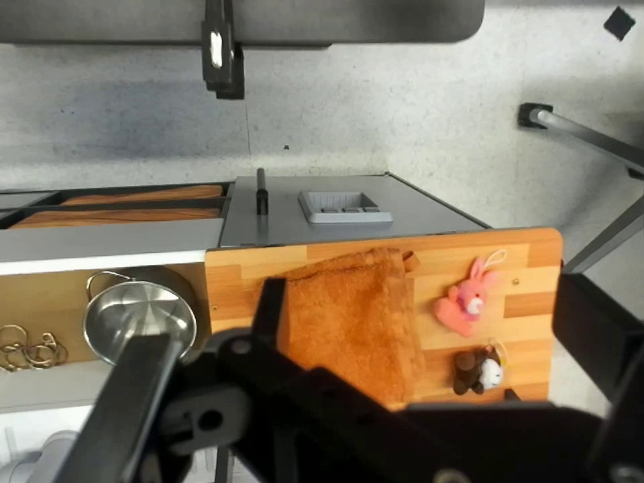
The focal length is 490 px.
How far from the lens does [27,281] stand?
58.1 centimetres

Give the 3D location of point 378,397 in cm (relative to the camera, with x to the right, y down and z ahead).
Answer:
(6.2, 17.1, 53.8)

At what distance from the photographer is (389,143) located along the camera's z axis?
1.071 metres

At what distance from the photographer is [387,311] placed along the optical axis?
0.516 m

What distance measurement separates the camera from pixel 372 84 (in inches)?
40.62

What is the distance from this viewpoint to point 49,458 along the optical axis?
0.514m

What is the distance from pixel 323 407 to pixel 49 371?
634mm

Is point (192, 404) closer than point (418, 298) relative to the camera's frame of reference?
Yes

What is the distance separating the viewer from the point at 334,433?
0.080 m

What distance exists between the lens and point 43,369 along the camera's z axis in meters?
0.617

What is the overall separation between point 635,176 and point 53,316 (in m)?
1.203

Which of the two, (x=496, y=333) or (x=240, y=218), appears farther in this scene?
(x=240, y=218)

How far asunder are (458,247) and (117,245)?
0.373 m

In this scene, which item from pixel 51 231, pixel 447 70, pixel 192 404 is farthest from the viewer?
pixel 447 70

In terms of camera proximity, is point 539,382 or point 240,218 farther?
point 240,218

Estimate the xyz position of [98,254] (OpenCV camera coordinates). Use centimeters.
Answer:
(-22.9, 1.3, 51.6)

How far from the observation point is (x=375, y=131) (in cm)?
106.0

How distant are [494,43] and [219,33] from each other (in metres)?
0.898

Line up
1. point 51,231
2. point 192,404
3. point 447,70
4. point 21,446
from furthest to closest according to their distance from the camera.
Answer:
point 447,70, point 51,231, point 21,446, point 192,404

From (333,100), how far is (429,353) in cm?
64.3

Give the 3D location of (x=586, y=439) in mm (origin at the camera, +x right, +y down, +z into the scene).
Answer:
(46, 35, 84)

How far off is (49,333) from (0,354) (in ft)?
0.206

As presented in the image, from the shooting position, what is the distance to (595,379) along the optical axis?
134 mm
